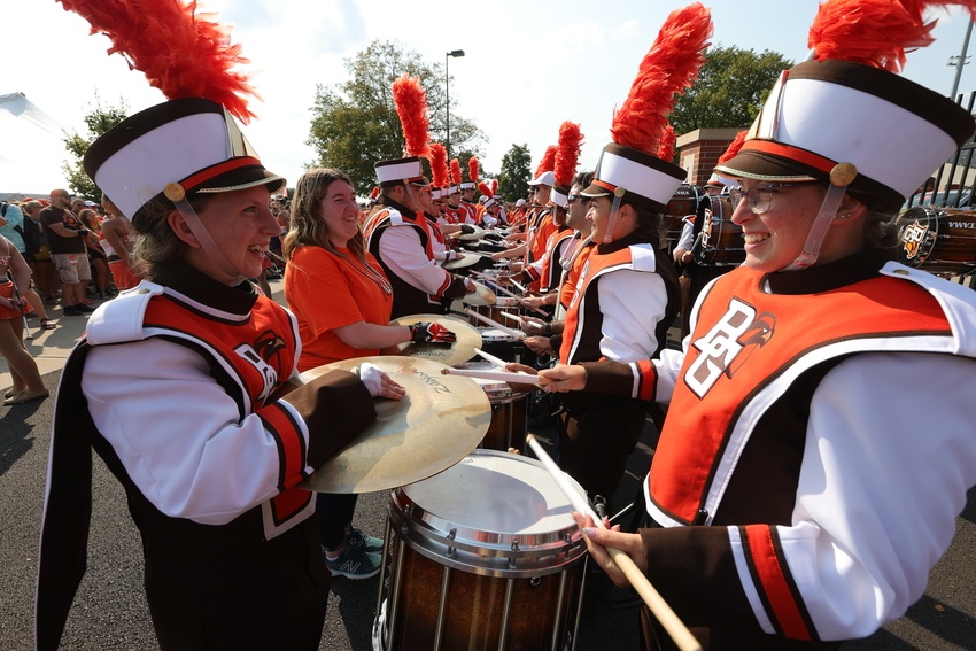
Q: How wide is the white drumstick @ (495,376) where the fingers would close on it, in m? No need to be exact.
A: 0.02
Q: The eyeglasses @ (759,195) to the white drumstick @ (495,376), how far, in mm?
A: 634
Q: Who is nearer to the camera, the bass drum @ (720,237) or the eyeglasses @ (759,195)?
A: eyeglasses
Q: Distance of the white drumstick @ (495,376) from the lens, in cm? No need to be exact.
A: 129
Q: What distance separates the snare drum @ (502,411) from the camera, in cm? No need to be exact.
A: 169
